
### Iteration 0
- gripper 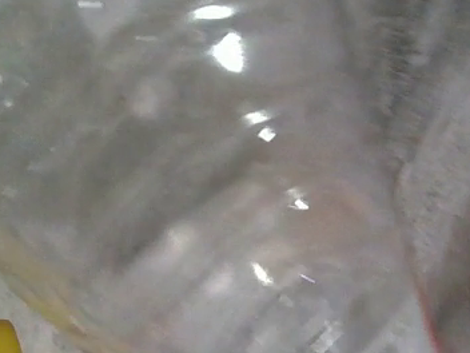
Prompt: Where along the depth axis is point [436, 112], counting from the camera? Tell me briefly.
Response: Around 7.1 inches.

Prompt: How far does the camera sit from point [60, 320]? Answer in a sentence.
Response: I'd say 5.2 inches.

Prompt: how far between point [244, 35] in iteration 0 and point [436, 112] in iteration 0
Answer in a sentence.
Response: I get 3.5 inches.

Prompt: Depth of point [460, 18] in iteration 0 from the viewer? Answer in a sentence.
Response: It's 6.6 inches away.


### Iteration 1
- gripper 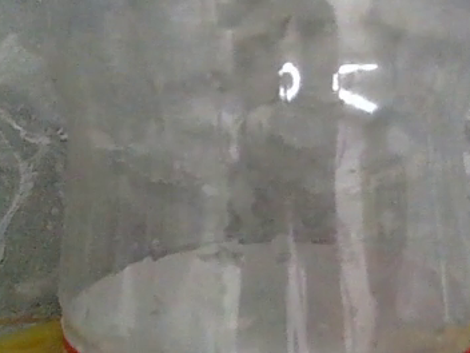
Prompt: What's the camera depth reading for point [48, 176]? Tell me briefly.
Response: Somewhere near 4.1 inches.

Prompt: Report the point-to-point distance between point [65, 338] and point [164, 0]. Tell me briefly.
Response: Around 2.4 inches, point to point.

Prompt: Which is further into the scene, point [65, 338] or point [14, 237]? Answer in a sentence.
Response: Point [14, 237] is the farther one.

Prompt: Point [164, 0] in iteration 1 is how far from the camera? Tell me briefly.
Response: About 3.8 inches from the camera.

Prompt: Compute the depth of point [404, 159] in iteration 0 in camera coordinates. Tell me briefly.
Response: 7.2 inches or so.


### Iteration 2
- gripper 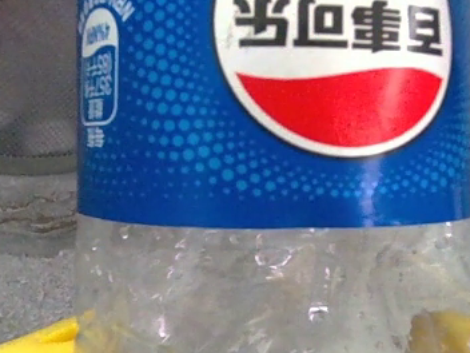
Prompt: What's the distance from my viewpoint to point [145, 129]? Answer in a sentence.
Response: Point [145, 129] sits about 2.6 inches away.

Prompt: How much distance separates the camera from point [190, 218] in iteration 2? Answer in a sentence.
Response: It's about 2.5 inches away.

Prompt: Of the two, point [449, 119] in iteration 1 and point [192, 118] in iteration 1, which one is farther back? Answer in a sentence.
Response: It's point [449, 119] in iteration 1.

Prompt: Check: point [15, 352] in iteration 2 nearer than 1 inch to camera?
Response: no

